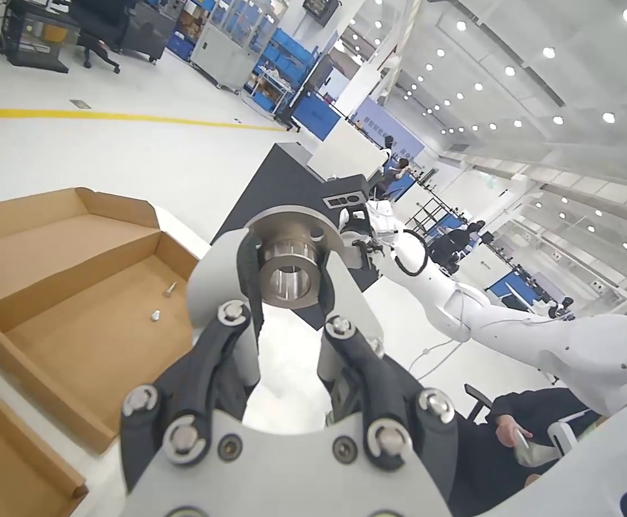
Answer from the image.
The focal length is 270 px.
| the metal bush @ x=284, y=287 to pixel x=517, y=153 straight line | 8.95 metres |
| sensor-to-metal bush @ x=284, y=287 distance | 0.14 metres |
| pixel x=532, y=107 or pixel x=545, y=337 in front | pixel x=545, y=337 |
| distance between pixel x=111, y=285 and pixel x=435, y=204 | 6.50 metres |
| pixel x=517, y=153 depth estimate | 6.98 metres |
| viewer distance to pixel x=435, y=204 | 6.08 metres |
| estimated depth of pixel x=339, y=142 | 1.15 metres |
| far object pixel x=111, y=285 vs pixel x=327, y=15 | pixel x=327, y=15 |
